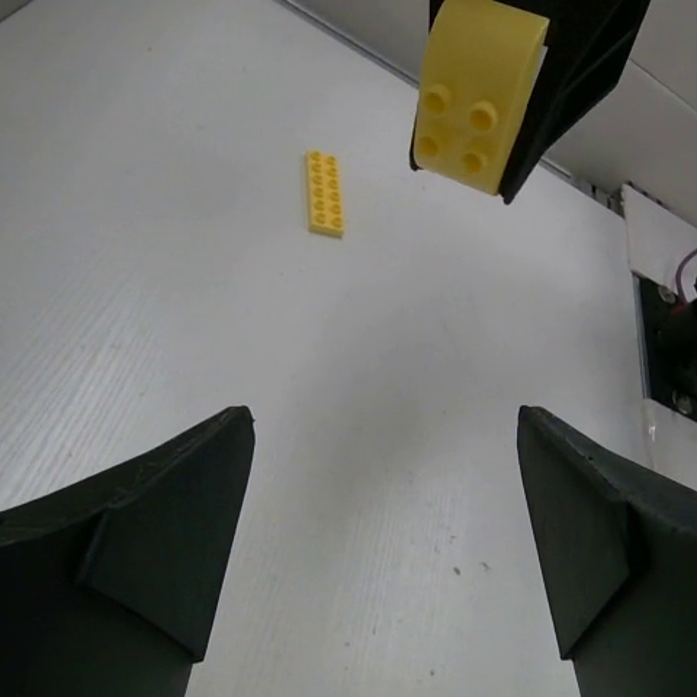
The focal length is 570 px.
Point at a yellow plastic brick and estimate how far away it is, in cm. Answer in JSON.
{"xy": [484, 42], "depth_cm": 16.8}
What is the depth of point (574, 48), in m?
0.185
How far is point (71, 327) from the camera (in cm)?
37.3
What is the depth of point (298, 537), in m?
0.374
